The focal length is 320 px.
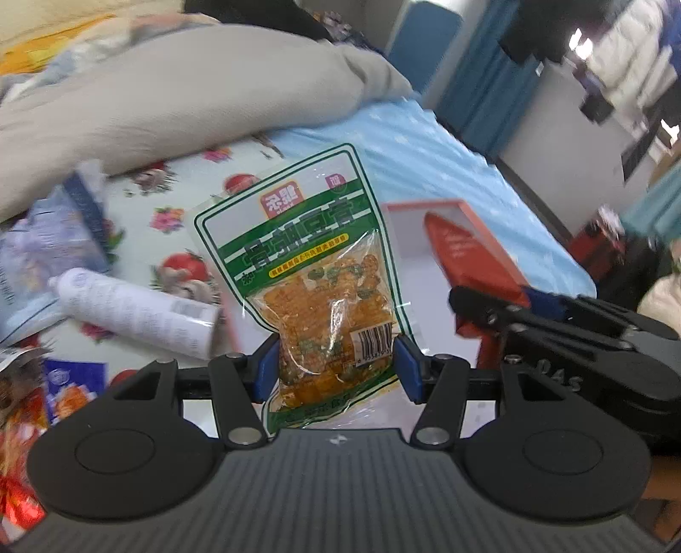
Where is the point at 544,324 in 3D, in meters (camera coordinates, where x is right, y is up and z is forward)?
(0.090, -0.025, 0.118)

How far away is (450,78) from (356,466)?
254.8 centimetres

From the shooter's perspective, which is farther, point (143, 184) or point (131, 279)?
point (143, 184)

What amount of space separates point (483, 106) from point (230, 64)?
1.945 meters

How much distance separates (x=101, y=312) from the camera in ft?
0.855

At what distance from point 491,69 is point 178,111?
2.134 m

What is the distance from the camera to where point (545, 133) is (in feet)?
5.622

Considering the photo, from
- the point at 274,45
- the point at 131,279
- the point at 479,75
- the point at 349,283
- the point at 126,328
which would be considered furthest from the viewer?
the point at 479,75

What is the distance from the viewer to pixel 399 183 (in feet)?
1.935

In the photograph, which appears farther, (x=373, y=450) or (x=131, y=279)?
(x=131, y=279)

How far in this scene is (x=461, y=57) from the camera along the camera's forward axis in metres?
1.832

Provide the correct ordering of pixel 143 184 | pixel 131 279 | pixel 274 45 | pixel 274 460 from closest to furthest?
1. pixel 274 460
2. pixel 131 279
3. pixel 143 184
4. pixel 274 45

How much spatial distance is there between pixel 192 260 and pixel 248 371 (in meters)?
0.328

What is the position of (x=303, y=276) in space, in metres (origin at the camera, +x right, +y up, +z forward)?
(-0.018, -0.005, 0.160)

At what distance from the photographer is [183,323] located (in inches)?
10.97

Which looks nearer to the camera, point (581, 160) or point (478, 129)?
point (581, 160)

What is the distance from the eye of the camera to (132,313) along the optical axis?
0.877 feet

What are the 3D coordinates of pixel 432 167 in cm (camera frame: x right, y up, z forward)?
(21.2, 22.8, 68.4)

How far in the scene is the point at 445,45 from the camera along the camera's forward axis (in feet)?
4.175

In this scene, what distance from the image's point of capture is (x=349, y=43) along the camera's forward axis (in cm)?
153.7

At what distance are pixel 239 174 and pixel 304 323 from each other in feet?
1.384

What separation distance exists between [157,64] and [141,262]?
18.90 inches

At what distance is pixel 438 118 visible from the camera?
222.3 centimetres
